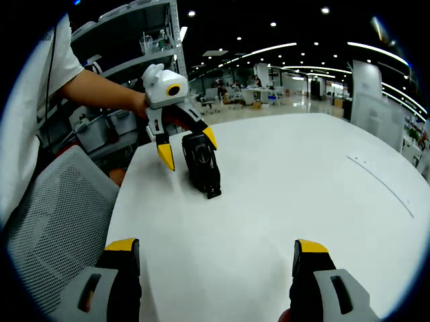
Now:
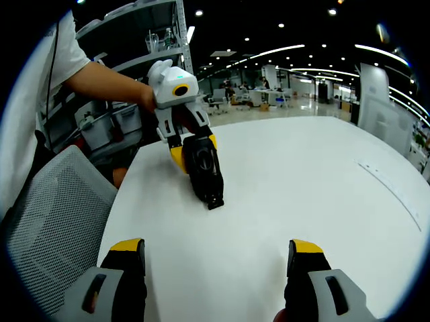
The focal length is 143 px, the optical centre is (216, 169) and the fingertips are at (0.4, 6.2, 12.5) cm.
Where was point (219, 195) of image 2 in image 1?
[217, 186]
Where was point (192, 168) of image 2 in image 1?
[192, 162]
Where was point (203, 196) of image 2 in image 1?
[202, 187]
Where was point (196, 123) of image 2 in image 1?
[191, 119]
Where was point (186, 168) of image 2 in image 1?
[186, 162]
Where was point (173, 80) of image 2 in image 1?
[167, 80]
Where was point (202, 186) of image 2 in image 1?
[201, 179]
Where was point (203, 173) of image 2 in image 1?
[201, 166]
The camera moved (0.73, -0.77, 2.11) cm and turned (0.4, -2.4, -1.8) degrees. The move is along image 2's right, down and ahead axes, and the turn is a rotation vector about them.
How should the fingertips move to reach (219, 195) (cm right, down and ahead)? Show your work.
Match in image 1: (217, 186)
Lens distortion: small
With the camera's turn undone = (217, 186) rotated by (-0.4, 2.4, 1.8) degrees = (222, 187)
Shift in y = 187 - 195 = -8 px, too small to triangulate
Depth by eye ≈ 20.8 cm
Right of the camera = (x - centre x) × depth / focal length = (219 - 216) × 20.8 / 143 = 0.4 cm
Down from the camera = (y - centre y) × depth / focal length = (195 - 169) × 20.8 / 143 = 3.8 cm
From the fingertips = (right, down, depth) - fingertips = (0.4, 3.8, 20.8) - (0.4, 6.2, 12.5) = (0.0, -2.4, 8.3) cm
Between the fingers? no
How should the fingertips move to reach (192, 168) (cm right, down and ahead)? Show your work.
Match in image 1: (192, 162)
Lens distortion: small
With the camera's turn undone = (192, 162) rotated by (-0.4, 2.4, 1.8) degrees = (198, 162)
Shift in x = 198 - 192 = 6 px, too small to triangulate
Depth by eye ≈ 20.8 cm
Right of the camera = (x - centre x) × depth / focal length = (192 - 216) × 20.8 / 143 = -3.5 cm
Down from the camera = (y - centre y) × depth / focal length = (168 - 169) × 20.8 / 143 = -0.1 cm
From the fingertips = (right, down, depth) - fingertips = (-3.5, -0.1, 20.8) - (0.4, 6.2, 12.5) = (-3.9, -6.3, 8.3) cm
Between the fingers? no
